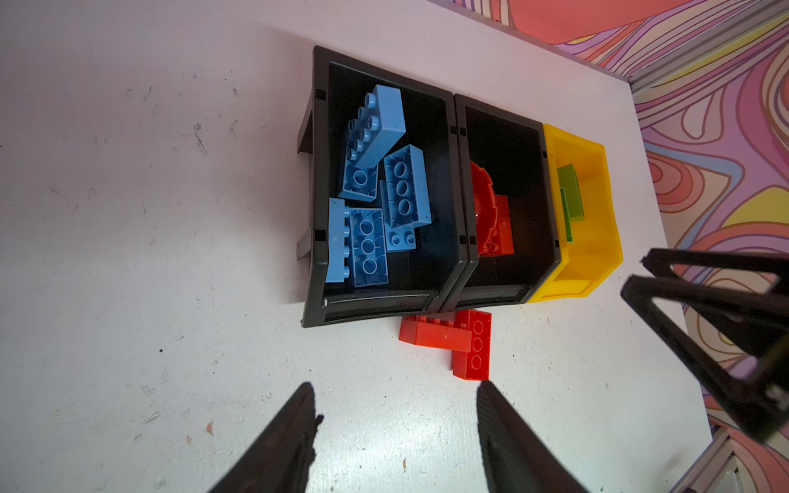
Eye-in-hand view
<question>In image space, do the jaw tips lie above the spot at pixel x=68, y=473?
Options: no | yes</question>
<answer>yes</answer>
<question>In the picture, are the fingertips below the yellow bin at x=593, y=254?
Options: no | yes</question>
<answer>yes</answer>
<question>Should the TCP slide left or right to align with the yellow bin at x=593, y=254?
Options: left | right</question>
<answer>right</answer>
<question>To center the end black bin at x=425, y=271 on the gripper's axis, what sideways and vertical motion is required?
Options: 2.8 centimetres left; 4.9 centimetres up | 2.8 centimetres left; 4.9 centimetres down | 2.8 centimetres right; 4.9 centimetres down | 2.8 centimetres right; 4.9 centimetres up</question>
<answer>2.8 centimetres right; 4.9 centimetres down</answer>
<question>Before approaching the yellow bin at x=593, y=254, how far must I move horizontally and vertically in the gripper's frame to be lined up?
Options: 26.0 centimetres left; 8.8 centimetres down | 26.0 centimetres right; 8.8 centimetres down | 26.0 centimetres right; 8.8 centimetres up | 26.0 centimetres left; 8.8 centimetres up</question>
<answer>26.0 centimetres right; 8.8 centimetres down</answer>
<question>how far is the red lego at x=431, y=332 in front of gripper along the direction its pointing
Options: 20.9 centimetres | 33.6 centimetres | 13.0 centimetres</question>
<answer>13.0 centimetres</answer>
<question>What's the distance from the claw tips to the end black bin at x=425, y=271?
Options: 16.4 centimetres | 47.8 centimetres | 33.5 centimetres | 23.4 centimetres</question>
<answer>16.4 centimetres</answer>
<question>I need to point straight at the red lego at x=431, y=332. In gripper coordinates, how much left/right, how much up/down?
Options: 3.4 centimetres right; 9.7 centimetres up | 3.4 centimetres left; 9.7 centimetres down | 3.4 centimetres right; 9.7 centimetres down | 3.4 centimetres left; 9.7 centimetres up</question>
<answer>3.4 centimetres right; 9.7 centimetres down</answer>
